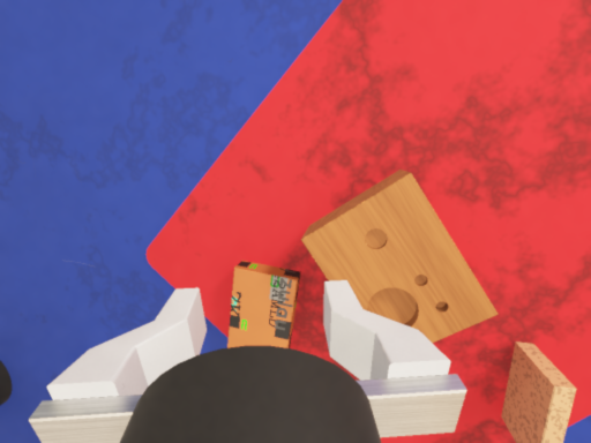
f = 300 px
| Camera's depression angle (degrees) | 74 |
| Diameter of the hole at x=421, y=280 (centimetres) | 0.9 |
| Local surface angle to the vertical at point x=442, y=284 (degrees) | 90 |
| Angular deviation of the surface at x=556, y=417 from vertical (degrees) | 90 |
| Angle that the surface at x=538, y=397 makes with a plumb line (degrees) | 0 |
